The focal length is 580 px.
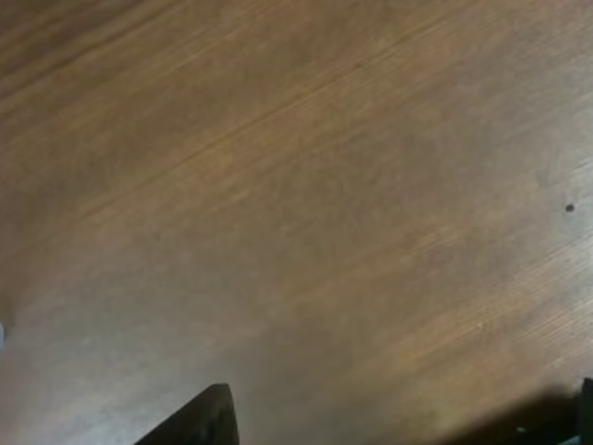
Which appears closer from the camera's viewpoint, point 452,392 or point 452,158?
point 452,158

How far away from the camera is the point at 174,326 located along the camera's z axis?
36.9 cm

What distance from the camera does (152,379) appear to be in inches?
15.04

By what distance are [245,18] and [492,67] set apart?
5.23 inches

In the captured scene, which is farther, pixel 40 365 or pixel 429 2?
pixel 40 365

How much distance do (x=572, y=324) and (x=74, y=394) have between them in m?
0.312

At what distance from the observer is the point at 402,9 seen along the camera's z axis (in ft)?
0.965

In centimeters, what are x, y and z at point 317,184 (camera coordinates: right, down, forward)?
(1.3, -2.1, 32.9)

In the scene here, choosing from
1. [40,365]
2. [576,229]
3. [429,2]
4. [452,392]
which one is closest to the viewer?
[429,2]

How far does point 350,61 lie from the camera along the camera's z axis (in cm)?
30.6

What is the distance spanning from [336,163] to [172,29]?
0.366ft

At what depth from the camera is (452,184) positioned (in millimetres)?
316

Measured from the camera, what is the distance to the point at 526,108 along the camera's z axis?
298 mm

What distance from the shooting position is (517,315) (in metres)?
0.332

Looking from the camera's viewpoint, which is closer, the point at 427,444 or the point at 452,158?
the point at 452,158

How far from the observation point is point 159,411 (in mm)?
388

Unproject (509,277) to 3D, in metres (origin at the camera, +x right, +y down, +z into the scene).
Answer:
(0.125, 0.033, 0.326)

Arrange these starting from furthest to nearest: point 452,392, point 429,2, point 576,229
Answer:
1. point 452,392
2. point 576,229
3. point 429,2

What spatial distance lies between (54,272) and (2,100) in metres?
0.101

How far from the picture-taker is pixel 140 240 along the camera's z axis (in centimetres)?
35.6

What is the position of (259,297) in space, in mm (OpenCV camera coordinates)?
(-20, 44, 355)

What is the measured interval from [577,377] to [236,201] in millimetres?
233
